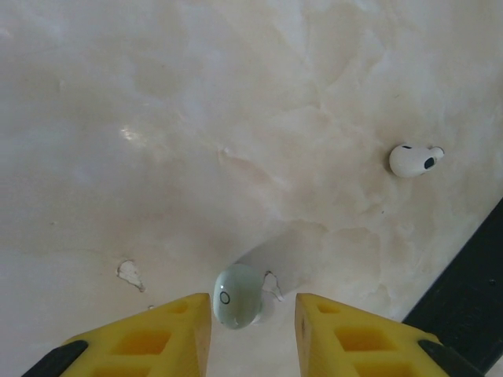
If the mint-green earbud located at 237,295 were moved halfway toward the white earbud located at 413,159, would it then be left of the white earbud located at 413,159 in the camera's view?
yes
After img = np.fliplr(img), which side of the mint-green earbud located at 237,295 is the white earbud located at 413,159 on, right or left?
left
